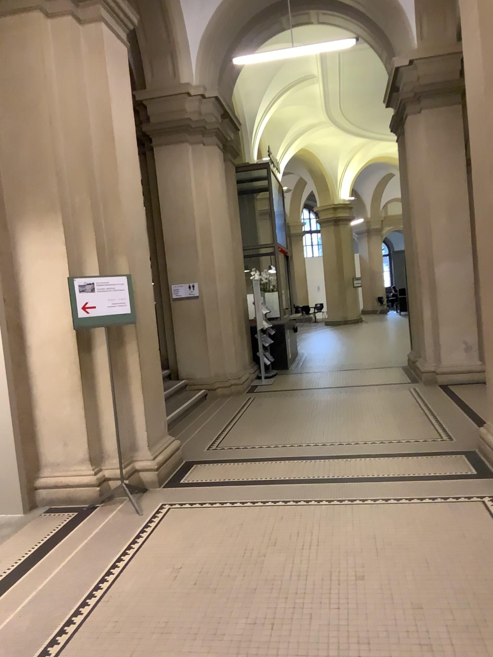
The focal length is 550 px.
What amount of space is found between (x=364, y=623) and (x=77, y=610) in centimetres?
146

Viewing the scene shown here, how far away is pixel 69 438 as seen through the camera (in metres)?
4.49

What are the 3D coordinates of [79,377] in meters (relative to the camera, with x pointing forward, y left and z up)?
(4.46, 1.37, -0.41)

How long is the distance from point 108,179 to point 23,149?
0.69 metres

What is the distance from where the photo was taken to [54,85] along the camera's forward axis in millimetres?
4359

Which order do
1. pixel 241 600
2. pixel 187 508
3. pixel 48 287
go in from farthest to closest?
pixel 48 287 > pixel 187 508 > pixel 241 600

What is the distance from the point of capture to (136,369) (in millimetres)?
4621

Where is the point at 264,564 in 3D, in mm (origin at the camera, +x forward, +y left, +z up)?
(3107, -97, -1355)

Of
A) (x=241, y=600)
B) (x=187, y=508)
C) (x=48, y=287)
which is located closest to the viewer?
(x=241, y=600)

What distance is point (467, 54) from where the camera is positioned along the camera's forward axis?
4.13 metres

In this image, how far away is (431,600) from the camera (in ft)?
8.59

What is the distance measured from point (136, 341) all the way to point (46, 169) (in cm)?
156

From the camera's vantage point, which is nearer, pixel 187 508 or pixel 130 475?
pixel 187 508

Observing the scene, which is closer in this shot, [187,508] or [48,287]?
[187,508]

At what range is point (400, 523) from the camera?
3.46 m

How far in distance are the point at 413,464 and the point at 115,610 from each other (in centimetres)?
267

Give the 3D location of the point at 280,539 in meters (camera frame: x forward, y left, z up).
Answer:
(3.40, -0.20, -1.32)

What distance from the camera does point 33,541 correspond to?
3729 millimetres

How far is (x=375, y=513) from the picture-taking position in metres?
3.65

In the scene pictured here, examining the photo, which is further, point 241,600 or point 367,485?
point 367,485

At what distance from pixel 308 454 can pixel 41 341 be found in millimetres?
2489

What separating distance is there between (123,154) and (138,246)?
0.82m

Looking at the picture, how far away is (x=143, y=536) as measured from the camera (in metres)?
3.61
